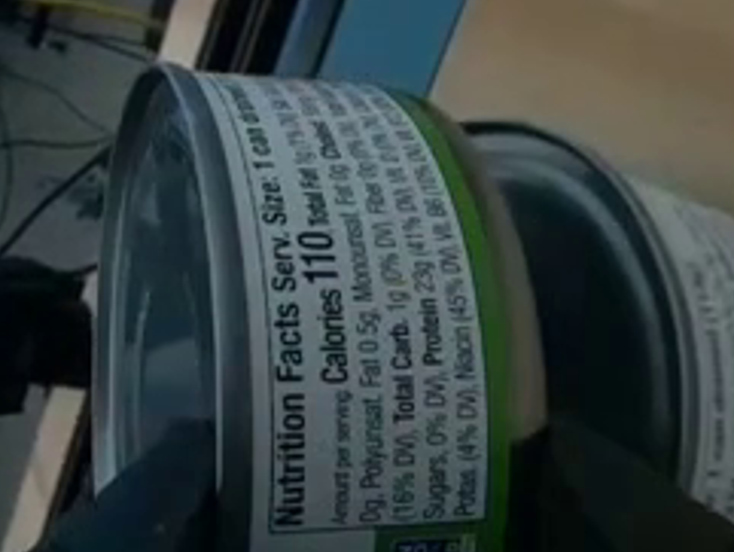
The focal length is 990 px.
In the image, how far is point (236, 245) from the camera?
9.5cm

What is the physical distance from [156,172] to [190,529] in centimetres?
6.4

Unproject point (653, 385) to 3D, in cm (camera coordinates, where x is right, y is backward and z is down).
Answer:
(3.4, -12.5, 1.3)

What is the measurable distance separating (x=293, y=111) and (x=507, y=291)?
3.0 centimetres

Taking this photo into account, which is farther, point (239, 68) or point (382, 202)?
point (239, 68)

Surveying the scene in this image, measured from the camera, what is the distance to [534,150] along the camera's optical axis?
147 mm

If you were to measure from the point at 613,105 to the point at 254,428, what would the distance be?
110mm

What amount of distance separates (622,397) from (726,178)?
0.157 feet

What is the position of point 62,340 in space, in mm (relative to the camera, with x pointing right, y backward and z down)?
(-189, -593, 39)

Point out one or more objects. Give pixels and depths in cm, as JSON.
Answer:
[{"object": "gripped green-labelled tin", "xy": [354, 404], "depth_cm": 9.3}]

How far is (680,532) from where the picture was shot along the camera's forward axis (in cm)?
8.0

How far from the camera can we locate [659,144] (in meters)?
0.168

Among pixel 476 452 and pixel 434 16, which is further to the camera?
pixel 434 16

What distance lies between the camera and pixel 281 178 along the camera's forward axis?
100 mm

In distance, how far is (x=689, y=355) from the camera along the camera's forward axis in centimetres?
12.5

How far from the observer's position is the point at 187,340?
0.441ft

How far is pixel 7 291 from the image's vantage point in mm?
563

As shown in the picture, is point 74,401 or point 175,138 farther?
point 74,401
